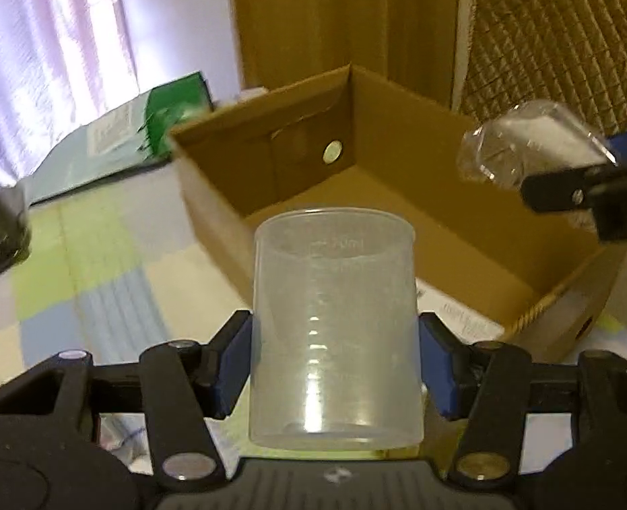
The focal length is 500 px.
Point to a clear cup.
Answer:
(336, 323)

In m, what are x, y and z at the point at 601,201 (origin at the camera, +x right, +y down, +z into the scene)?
(0.095, -0.016, 0.146)

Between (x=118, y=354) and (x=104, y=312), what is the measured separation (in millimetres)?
55

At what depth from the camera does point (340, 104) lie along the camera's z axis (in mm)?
517

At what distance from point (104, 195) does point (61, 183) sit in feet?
0.22

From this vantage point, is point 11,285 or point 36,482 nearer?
point 36,482

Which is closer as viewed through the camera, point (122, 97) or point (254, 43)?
point (254, 43)

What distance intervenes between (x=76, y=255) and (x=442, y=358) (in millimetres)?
483

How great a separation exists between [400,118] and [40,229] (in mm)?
432

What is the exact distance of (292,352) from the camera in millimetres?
135

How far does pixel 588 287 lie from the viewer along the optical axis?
28.8 cm

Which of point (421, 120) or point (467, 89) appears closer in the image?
point (421, 120)

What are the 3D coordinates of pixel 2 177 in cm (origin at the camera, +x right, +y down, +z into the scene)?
(-40.8, -9.0, 56.1)

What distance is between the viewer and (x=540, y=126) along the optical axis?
8.81 inches

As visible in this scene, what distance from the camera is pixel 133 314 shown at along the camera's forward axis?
44.1 cm

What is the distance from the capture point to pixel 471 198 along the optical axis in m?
0.44

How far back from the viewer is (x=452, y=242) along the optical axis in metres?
0.48

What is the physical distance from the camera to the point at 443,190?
1.542 feet
